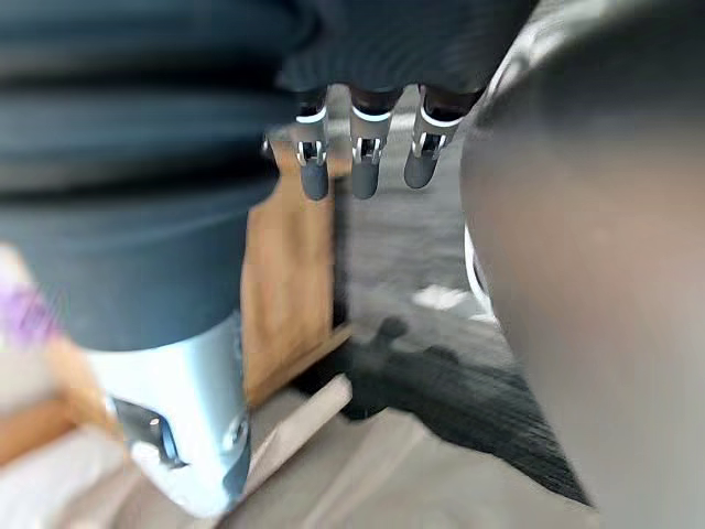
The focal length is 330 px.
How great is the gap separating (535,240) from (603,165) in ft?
0.069

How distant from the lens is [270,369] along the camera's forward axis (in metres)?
0.747

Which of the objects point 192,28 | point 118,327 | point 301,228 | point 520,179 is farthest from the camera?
point 301,228

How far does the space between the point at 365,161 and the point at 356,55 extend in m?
0.105

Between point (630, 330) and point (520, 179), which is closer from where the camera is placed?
point (630, 330)

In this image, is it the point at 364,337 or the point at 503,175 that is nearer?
the point at 503,175

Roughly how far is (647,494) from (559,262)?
49 millimetres

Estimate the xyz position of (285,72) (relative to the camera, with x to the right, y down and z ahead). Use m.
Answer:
(-0.010, -0.035, 0.057)

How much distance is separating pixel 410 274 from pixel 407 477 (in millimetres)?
411

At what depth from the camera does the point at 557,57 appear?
3.42 inches

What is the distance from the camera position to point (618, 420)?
2.69 inches

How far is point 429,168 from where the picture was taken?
0.505 feet

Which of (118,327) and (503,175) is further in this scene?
(503,175)

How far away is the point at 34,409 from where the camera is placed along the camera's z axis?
2.376 feet

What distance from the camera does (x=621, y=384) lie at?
0.220 feet

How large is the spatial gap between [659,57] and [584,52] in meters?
0.019

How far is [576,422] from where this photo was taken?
0.078 m

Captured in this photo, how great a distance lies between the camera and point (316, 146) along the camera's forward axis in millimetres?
145

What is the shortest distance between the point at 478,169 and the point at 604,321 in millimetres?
60

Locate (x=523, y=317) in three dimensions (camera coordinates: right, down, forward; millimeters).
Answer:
(49, 11, 91)

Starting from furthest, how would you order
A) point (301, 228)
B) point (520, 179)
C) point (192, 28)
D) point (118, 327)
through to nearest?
1. point (301, 228)
2. point (520, 179)
3. point (118, 327)
4. point (192, 28)

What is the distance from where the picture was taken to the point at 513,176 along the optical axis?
0.092 metres

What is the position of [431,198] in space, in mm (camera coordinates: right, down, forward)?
(190, -171, 723)
